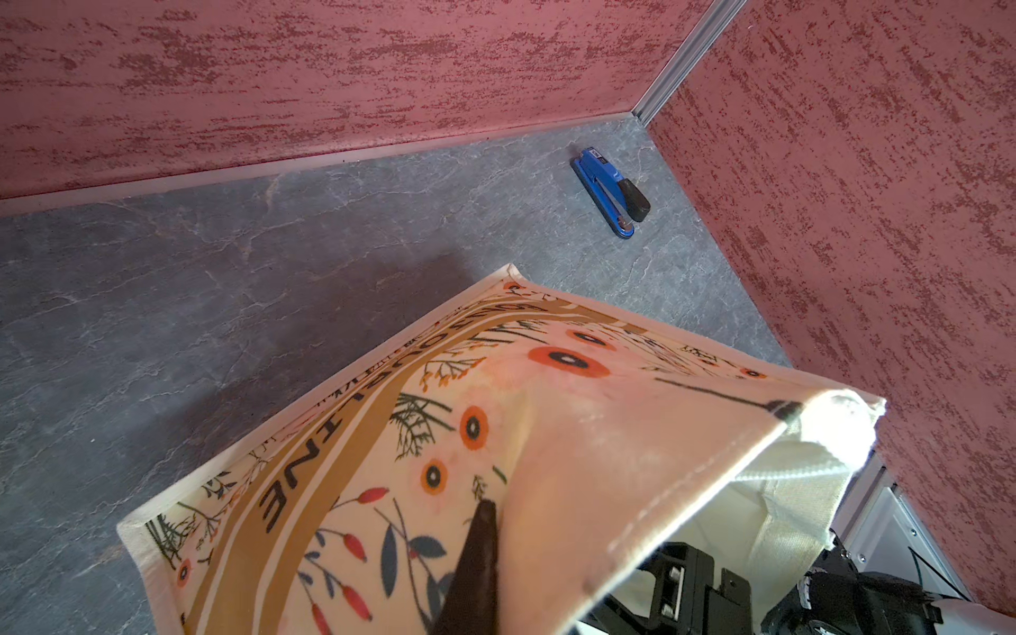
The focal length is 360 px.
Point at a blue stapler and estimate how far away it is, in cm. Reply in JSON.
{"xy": [622, 203], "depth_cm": 57.3}
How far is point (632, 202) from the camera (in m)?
0.560
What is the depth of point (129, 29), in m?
0.281
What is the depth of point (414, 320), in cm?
42.3
